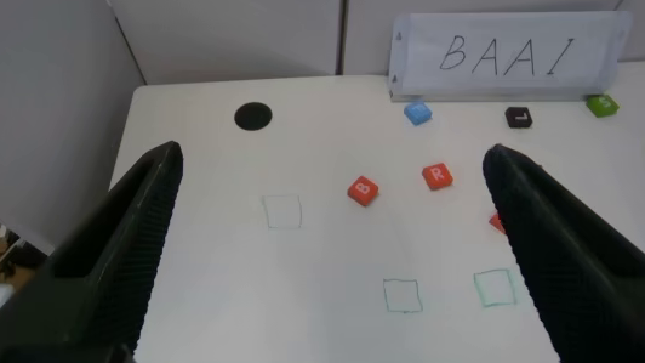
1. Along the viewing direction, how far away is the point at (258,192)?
~21.0 in
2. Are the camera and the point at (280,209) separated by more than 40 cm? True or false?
true
